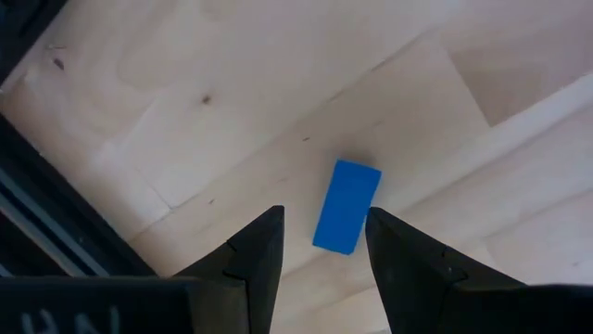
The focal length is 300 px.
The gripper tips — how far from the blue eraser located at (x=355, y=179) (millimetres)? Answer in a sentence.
The distance separating the blue eraser located at (x=355, y=179) from the fingertips is 27 millimetres.
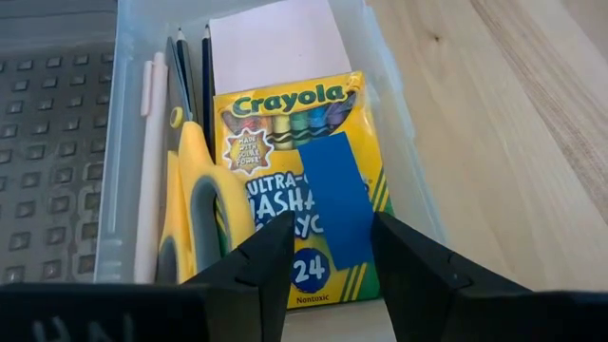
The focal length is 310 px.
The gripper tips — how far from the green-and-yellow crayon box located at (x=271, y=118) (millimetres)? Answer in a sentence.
The distance separating the green-and-yellow crayon box located at (x=271, y=118) from the fingertips is 53 millimetres.
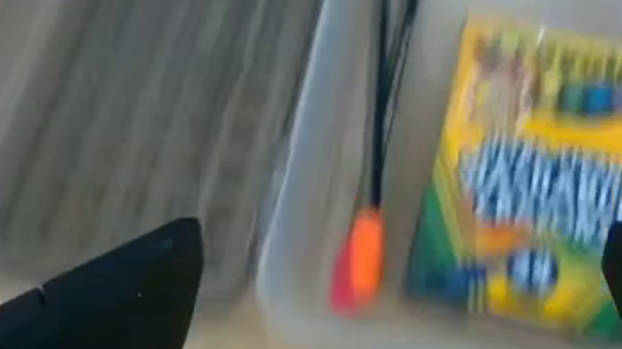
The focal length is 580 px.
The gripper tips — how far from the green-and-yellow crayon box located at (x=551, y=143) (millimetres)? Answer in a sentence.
The distance separating the green-and-yellow crayon box located at (x=551, y=143) from the fingertips is 90 millimetres.
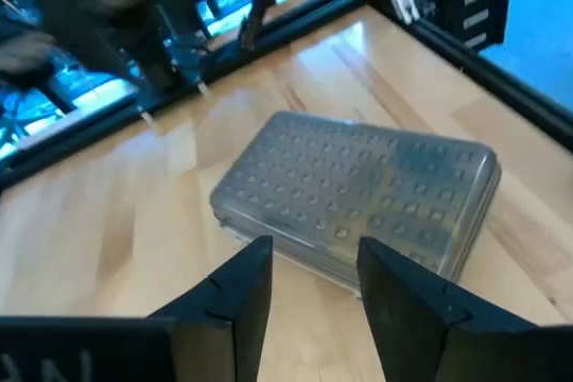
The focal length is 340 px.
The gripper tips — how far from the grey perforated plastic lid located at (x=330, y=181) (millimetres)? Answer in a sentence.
The distance separating the grey perforated plastic lid located at (x=330, y=181) from the fingertips is 144 millimetres.
